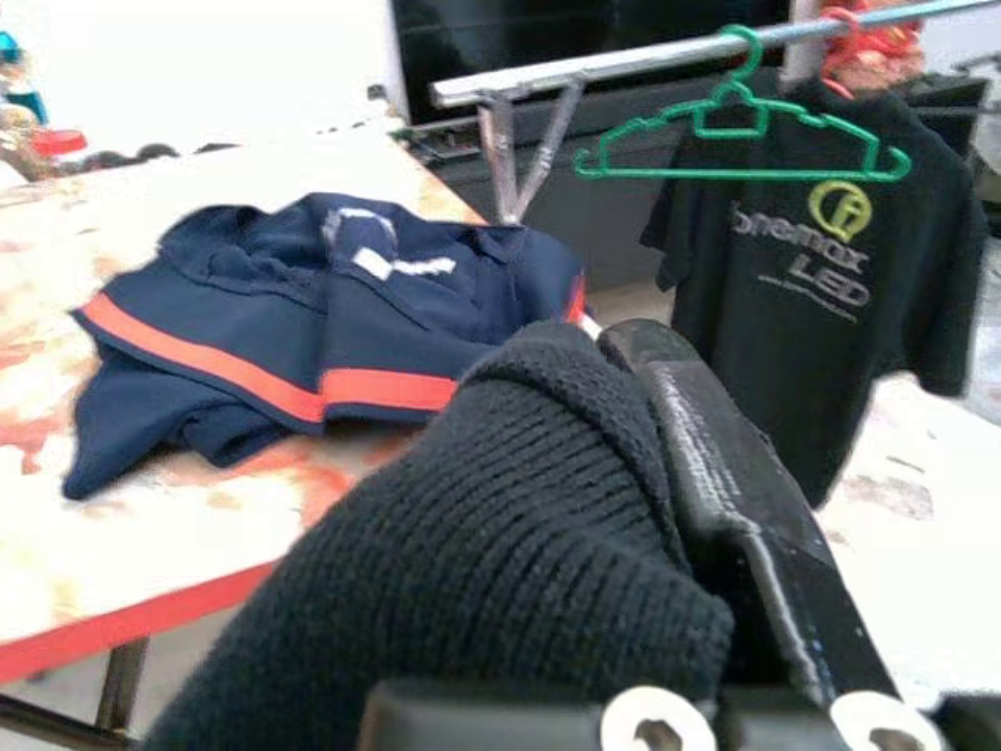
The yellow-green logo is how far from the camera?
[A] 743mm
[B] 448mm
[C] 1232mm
A
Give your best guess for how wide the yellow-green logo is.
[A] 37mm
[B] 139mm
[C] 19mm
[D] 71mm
D
